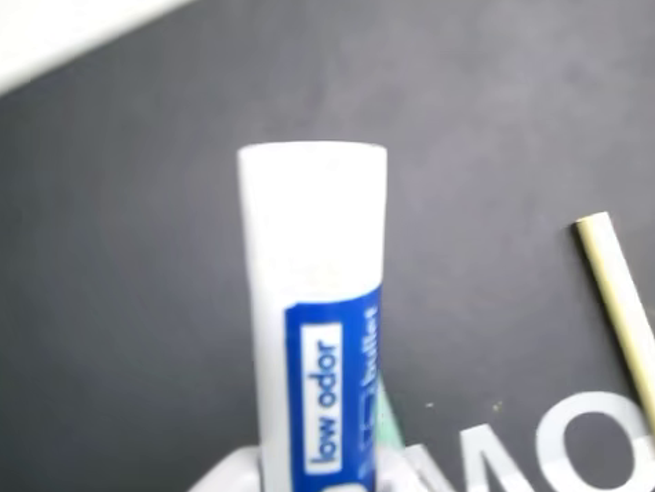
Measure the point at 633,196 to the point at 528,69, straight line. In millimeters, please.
52

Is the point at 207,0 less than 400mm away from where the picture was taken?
Yes.

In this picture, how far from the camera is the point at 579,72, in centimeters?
14.9

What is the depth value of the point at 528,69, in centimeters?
15.2

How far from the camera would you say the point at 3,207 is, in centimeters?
18.5

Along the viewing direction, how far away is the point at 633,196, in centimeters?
15.0

